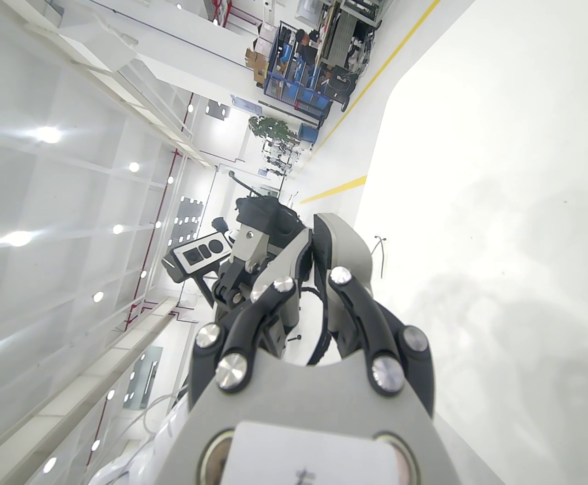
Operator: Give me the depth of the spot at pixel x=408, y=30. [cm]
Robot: About 217.8 cm
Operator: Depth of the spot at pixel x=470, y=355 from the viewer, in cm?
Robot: About 20.5 cm
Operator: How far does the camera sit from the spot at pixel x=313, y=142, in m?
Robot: About 5.466 m
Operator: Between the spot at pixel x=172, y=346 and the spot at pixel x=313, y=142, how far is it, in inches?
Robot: About 292.9 in
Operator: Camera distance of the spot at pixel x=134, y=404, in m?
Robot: About 5.911 m
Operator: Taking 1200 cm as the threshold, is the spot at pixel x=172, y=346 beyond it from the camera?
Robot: Nope
